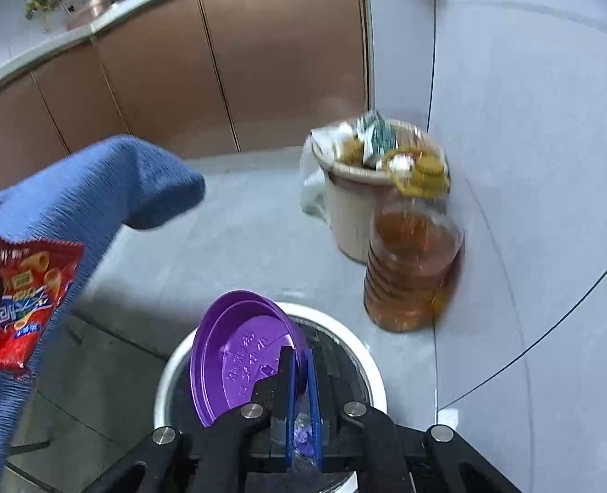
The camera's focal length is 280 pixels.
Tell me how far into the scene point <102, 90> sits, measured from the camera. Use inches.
I'd say 28.4 inches.

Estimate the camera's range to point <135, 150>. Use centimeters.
Depth: 27.1 centimeters.

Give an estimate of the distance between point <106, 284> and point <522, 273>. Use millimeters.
About 1001 millimeters apart.

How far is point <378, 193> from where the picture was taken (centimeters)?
Estimated at 47.5 centimeters.

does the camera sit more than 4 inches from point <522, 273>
yes

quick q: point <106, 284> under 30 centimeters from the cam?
no

